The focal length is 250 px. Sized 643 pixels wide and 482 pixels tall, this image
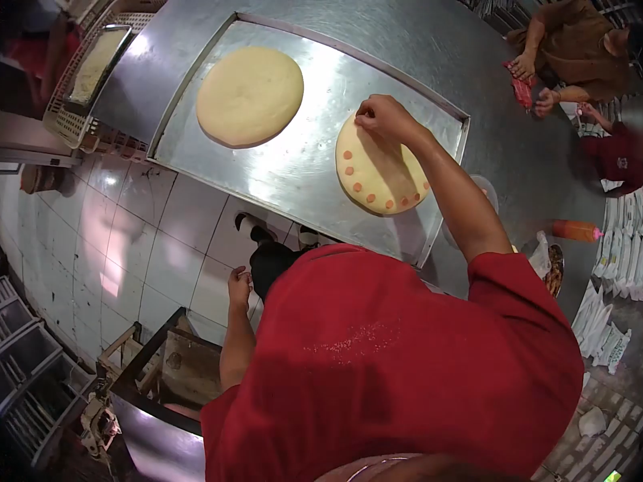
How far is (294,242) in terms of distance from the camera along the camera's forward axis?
4.520 ft

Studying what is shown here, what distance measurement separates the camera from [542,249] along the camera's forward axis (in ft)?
1.673

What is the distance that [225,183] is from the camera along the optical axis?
49.4 centimetres

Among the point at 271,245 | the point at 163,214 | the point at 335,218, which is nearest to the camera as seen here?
the point at 335,218

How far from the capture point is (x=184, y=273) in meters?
1.370

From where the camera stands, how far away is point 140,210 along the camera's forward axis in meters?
1.262

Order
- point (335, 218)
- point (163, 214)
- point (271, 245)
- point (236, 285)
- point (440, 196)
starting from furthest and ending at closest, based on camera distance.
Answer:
point (163, 214)
point (271, 245)
point (236, 285)
point (335, 218)
point (440, 196)

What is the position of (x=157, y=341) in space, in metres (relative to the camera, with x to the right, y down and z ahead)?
(-0.873, 0.534, 1.021)

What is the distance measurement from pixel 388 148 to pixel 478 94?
0.413 m

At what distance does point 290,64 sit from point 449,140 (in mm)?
437

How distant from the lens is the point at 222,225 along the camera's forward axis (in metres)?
1.323

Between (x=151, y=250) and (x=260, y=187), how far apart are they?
128.2 cm

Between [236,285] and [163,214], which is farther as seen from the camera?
[163,214]

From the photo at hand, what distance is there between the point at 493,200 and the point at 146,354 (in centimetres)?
152.7

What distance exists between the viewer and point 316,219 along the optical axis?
21.04 inches

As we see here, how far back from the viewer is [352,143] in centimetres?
48.6

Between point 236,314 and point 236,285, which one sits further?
point 236,285

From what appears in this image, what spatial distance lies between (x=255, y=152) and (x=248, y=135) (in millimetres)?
43

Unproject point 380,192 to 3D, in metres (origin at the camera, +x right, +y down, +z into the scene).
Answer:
(0.125, -0.103, 0.509)

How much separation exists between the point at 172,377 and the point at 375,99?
1.666 metres

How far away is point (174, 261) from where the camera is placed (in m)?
1.348

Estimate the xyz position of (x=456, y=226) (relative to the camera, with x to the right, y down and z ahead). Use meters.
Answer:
(0.216, -0.023, 0.355)

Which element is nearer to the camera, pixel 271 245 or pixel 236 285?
pixel 236 285
